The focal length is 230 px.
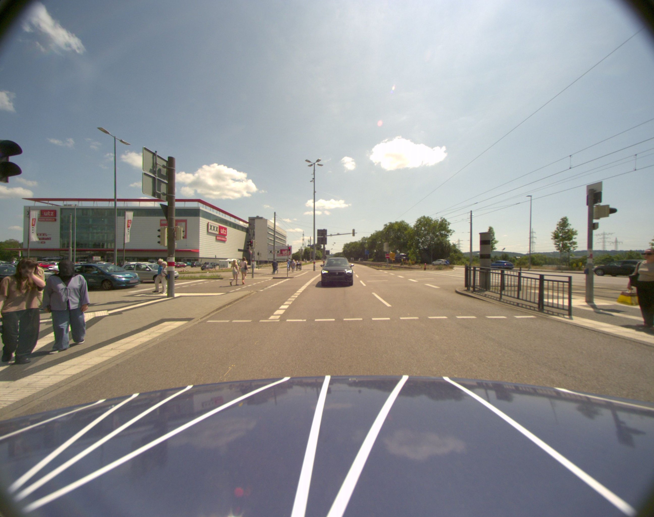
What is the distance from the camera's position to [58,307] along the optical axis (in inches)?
160

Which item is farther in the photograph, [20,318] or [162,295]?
[162,295]

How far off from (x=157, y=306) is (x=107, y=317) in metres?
1.68

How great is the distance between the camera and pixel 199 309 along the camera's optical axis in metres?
7.73

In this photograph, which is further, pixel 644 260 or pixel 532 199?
pixel 532 199

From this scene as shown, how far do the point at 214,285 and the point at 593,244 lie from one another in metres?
17.9

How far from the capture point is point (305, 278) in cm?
1936

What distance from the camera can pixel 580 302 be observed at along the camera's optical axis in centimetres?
743

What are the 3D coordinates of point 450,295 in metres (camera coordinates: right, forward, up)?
(4.86, 9.18, -1.38)

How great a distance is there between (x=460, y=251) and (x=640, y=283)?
6653 centimetres

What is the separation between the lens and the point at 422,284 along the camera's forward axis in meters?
13.1

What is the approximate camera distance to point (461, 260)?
54.4m

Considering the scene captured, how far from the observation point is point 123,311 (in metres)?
8.22

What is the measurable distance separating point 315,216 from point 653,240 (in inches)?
1513

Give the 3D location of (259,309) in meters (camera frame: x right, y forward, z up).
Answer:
(-2.36, 7.83, -1.65)

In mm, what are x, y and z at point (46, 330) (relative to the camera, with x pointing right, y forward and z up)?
(-4896, 3993, -1203)

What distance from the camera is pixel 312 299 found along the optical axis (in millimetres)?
9615

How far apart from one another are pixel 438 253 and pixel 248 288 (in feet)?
201

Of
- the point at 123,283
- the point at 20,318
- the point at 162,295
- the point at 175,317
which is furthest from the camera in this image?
the point at 123,283

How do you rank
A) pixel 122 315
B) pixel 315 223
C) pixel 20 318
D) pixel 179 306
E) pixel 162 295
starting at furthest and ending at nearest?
pixel 315 223 → pixel 162 295 → pixel 179 306 → pixel 122 315 → pixel 20 318

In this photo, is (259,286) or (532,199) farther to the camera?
(532,199)

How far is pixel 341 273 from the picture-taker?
13369 millimetres

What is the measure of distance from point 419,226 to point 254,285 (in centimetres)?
6603
